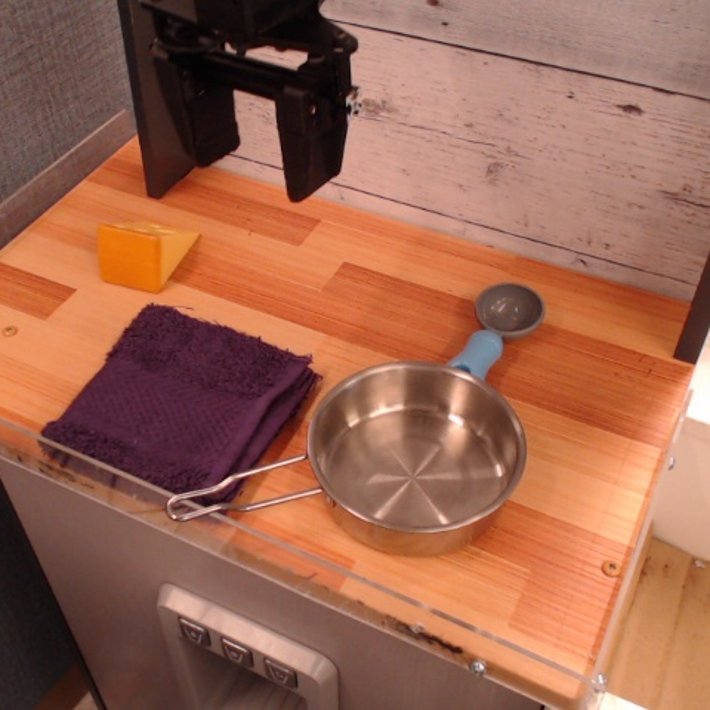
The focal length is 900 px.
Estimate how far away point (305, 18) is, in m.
0.334
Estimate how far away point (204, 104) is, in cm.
37.8
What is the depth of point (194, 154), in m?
0.385
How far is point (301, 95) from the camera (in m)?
0.324
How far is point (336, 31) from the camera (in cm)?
32.3
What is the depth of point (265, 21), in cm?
33.1
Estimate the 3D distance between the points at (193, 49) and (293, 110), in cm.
6.6
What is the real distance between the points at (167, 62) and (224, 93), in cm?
3.3
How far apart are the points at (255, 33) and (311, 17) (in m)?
0.023
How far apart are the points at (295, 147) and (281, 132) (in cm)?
0.7
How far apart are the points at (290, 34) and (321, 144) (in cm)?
4.7
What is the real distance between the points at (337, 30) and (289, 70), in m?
0.029
